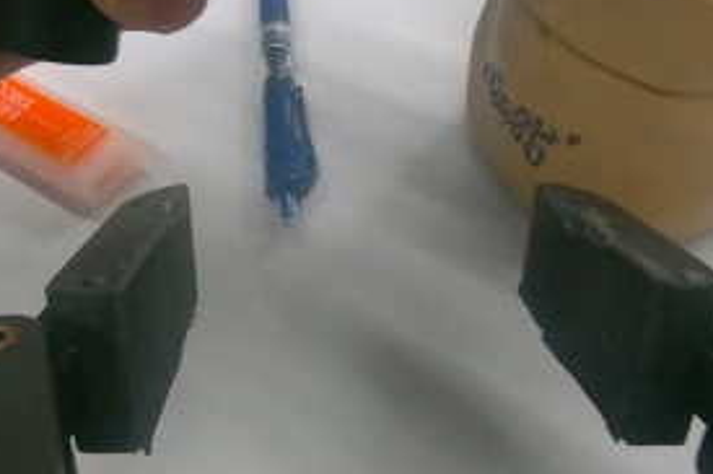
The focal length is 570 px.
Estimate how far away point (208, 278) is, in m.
0.16
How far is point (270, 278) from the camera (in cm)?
15.7
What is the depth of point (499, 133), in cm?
14.7
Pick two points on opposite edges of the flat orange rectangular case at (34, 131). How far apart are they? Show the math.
Actual span ≈ 3.2 cm
Opposite edges: (8, 175), (55, 97)
Span in the image = √((55 - 8)² + (175 - 97)²) = 91 px
